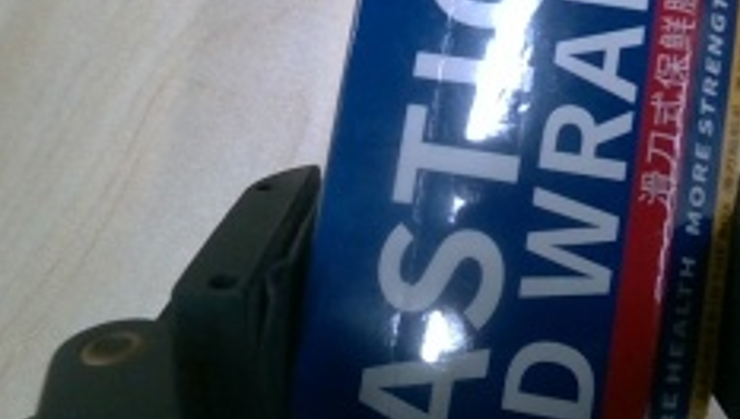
**Question:** How far is the box seen at <522, 185> from where the picture was taken? Reply in plain English.
**Answer:** Approximately 7.8 centimetres.

**Question:** What is the direct line distance between the box seen at <522, 185> and the spot at pixel <122, 217>? Reply in plain English.
**Answer:** Just about 8.5 centimetres.

**Question:** Depth to the spot at pixel <195, 195>, please. Reply in plain English.
**Answer:** That's 13.4 centimetres.

**Question:** The spot at pixel <192, 185>: more than 9.7 centimetres from the lens or not?
**Answer:** yep

